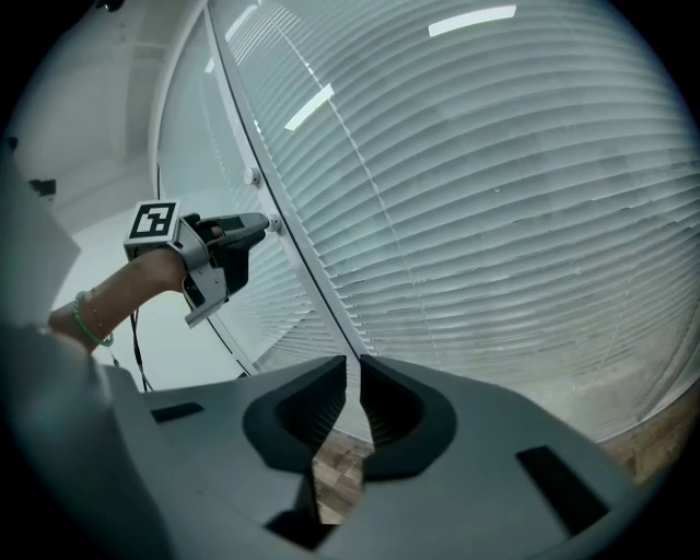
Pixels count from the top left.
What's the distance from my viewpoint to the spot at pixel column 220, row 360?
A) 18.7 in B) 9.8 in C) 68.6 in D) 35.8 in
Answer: C) 68.6 in
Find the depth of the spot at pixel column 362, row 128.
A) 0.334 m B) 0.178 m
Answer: B) 0.178 m
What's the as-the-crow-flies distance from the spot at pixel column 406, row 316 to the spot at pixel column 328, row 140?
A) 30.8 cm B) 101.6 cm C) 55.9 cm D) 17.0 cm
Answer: A) 30.8 cm
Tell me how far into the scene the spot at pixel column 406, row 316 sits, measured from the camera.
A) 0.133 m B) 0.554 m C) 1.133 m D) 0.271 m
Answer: D) 0.271 m
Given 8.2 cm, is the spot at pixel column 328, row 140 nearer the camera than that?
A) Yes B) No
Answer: B) No
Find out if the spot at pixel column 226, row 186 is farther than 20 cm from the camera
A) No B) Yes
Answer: B) Yes
